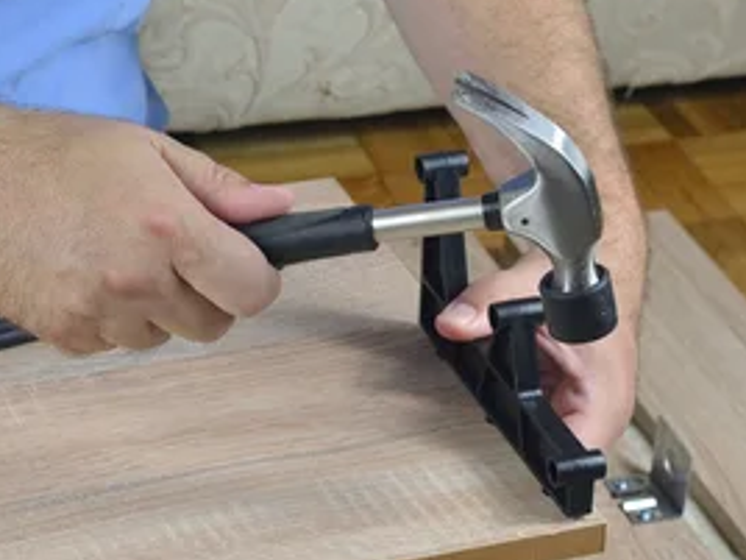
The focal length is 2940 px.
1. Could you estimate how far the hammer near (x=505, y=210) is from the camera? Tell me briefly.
Measured from the camera, the hammer near (x=505, y=210) is 134.2 centimeters away.
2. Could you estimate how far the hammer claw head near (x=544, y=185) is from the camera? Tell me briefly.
Measured from the camera, the hammer claw head near (x=544, y=185) is 132.7 centimeters away.
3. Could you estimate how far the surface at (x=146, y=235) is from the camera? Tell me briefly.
Measured from the camera, the surface at (x=146, y=235) is 135.2 centimeters away.
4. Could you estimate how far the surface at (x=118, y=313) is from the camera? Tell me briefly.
Measured from the camera, the surface at (x=118, y=313) is 138.0 centimeters away.
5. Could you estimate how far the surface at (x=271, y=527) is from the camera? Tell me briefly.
Measured from the camera, the surface at (x=271, y=527) is 138.2 centimeters away.
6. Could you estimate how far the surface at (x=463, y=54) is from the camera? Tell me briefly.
Measured from the camera, the surface at (x=463, y=54) is 172.3 centimeters away.
